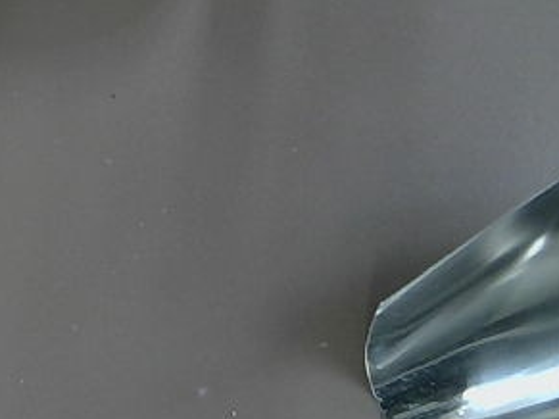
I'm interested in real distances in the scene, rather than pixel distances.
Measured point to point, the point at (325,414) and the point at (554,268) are 9.8 cm apart.
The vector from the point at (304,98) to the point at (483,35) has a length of 7.4 cm.
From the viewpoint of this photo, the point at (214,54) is 36.9 cm away.
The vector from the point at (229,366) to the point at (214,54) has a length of 12.7 cm.
